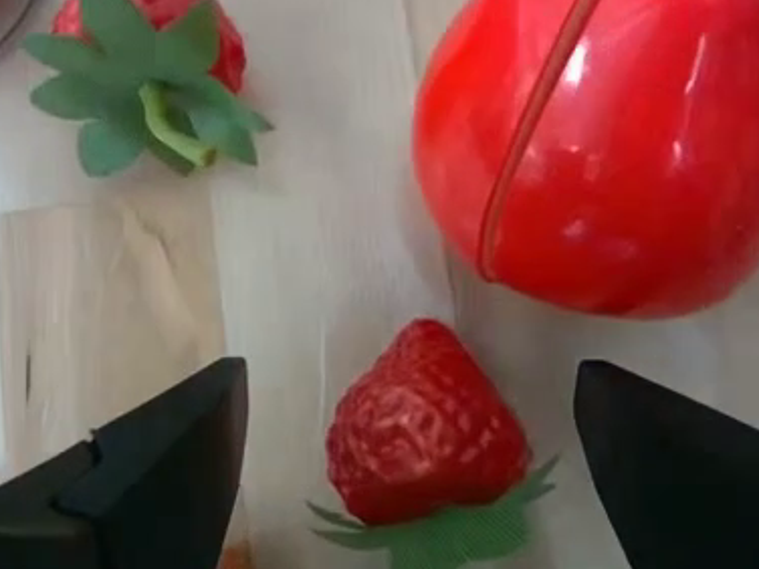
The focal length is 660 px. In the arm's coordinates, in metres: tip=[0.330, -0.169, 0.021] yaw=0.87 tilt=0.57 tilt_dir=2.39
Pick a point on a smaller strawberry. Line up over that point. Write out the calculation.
Smaller strawberry: pixel (426, 446)
Where the gripper would land: (415, 386)
Offset right in the picture ≈ 0.001 m
Offset up in the picture ≈ -0.010 m
Picture right, in the arm's axes = (cos(yaw), sin(yaw)) = (cos(0.87), sin(0.87)) = (0.645, 0.764)
Picture up, in the arm's axes = (-sin(yaw), cos(yaw)) = (-0.764, 0.645)
Move = offset right × picture right + offset up × picture up = 0.001 × (0.645, 0.764) + (-0.010) × (-0.764, 0.645) = (0.008, -0.006) m
Target = tip + move = (0.330, -0.169) + (0.008, -0.006) = (0.338, -0.175) m
Distance to move = √(0.008² + (-0.006)²) = 0.010 m
Already lined up (within 0.02 m)? 0.010 < 0.02, so yes
